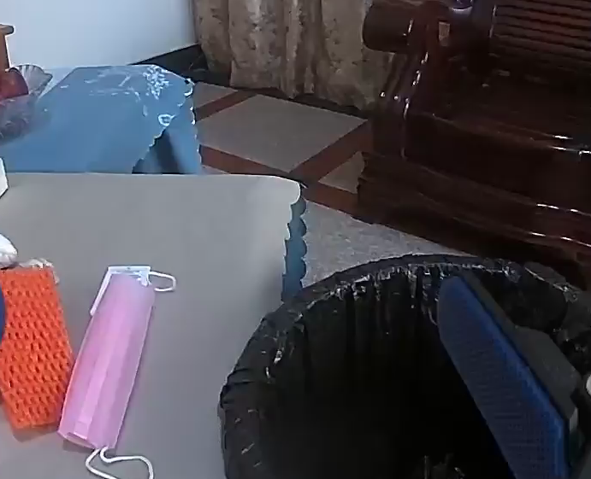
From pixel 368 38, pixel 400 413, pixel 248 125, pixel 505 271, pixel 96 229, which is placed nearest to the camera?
pixel 505 271

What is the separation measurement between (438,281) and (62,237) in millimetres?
420

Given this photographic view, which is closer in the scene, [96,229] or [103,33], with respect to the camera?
[96,229]

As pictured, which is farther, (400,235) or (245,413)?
(400,235)

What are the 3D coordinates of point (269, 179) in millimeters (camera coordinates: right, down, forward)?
(-35, -81, 709)

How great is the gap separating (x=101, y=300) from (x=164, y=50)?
2461mm

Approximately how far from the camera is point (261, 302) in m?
0.504

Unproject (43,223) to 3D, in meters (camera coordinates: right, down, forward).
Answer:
(-0.310, -0.011, 0.598)

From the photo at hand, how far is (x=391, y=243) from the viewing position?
1431 millimetres

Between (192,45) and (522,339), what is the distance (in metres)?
2.907

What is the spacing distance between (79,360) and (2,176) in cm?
40.2

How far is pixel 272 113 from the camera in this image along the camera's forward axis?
227.8cm

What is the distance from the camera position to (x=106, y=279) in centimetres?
50.9

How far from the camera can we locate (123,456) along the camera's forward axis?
34.5 cm

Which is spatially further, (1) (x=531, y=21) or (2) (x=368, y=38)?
(1) (x=531, y=21)

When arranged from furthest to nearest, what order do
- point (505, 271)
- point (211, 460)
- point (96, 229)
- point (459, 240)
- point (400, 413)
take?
point (459, 240) > point (96, 229) > point (400, 413) > point (505, 271) > point (211, 460)

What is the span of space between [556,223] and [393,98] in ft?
1.792

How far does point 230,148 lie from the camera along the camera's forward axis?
196.8cm

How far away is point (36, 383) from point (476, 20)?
1.706 meters

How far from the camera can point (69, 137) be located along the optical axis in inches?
32.49

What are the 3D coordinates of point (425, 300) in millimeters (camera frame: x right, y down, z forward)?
(126, 62, 497)

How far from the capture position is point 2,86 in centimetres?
80.4

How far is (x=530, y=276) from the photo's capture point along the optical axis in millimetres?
460
